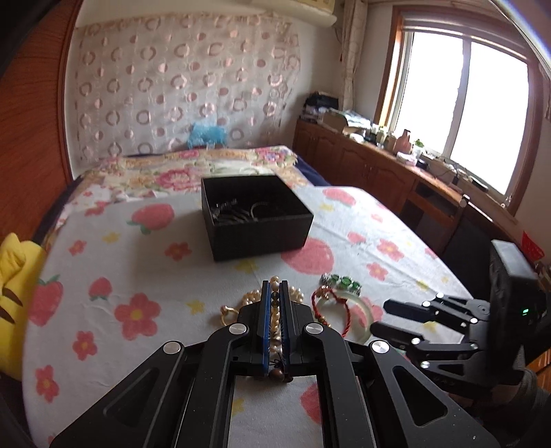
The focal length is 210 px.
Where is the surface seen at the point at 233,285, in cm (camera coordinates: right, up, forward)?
(-4.7, -5.8, 23.1)

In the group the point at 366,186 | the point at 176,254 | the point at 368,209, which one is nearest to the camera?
the point at 176,254

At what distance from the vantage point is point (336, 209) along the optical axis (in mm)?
412

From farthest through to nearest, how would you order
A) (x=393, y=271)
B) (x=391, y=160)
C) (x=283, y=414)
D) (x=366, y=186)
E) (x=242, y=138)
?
(x=242, y=138) → (x=366, y=186) → (x=391, y=160) → (x=393, y=271) → (x=283, y=414)

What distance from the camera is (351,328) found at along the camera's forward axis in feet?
0.675

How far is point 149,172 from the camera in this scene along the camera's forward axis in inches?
40.87

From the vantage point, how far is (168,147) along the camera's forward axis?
1767 mm

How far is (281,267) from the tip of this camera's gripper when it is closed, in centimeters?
13.5

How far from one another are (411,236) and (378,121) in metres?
1.809

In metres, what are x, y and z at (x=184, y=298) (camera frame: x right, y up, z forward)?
(-0.097, -0.069, 0.205)

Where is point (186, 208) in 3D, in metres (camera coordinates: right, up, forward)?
(-0.150, 0.044, 0.334)

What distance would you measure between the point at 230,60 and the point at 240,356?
2.219 m

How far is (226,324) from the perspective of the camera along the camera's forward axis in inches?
7.52

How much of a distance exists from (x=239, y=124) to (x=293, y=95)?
67.6cm

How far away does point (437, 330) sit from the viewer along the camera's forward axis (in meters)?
0.205

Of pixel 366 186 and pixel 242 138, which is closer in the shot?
pixel 366 186

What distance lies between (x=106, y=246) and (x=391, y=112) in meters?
2.284

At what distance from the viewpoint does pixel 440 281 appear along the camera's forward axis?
285mm

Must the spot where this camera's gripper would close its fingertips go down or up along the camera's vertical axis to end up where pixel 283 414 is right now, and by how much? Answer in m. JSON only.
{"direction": "down", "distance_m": 0.114}

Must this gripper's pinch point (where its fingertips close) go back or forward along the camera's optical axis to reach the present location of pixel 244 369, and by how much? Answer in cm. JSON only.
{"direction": "back", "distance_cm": 6.7}

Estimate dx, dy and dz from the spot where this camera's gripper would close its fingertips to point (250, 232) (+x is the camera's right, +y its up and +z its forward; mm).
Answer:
(-28, 37, 112)

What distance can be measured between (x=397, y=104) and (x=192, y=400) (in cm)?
232.5

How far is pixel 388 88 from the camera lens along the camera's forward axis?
1.432 metres

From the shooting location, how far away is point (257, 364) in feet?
0.206

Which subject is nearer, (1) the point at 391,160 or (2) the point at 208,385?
(2) the point at 208,385

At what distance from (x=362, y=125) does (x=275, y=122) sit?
0.922m
